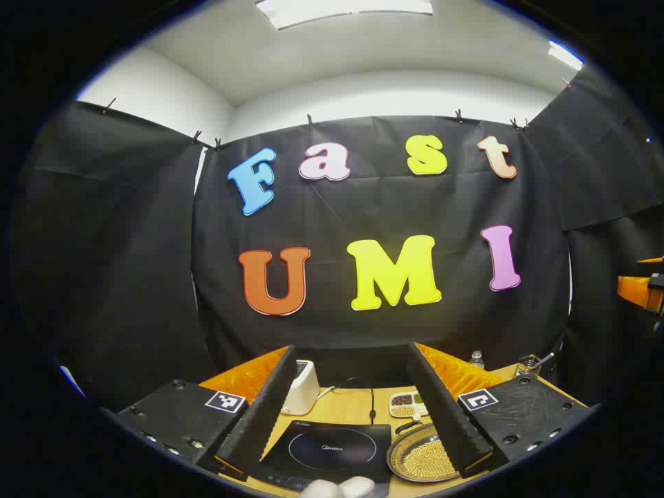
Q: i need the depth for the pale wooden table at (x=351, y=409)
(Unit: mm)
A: Approx. 550 millimetres
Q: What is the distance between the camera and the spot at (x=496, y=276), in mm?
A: Approx. 703 millimetres
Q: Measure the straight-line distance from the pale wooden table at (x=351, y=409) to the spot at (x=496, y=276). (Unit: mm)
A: Approx. 790 millimetres
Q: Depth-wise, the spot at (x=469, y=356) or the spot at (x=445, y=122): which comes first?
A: The spot at (x=469, y=356)
